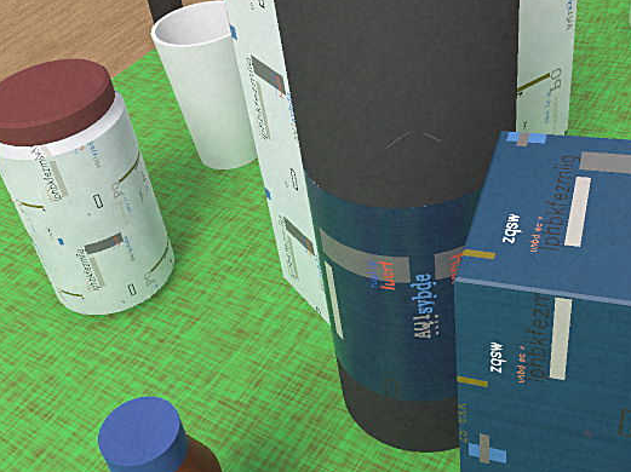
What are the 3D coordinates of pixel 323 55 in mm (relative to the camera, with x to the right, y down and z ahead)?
(3, -61, 269)

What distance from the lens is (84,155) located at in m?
0.428

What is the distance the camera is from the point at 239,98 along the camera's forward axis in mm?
575

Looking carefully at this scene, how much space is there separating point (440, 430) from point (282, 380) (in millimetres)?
98

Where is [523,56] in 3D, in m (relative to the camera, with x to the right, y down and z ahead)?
(0.112, -0.097, 0.430)

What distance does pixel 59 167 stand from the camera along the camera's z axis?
42.6cm

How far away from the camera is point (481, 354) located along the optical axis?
0.732ft

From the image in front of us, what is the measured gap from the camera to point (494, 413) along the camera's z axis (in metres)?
0.238

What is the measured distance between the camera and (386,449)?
0.402 meters

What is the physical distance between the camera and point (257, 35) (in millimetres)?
373

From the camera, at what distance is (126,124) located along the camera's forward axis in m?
0.452

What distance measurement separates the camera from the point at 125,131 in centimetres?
45.0

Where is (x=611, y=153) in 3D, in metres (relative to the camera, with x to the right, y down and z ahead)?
(0.088, -0.025, 0.240)
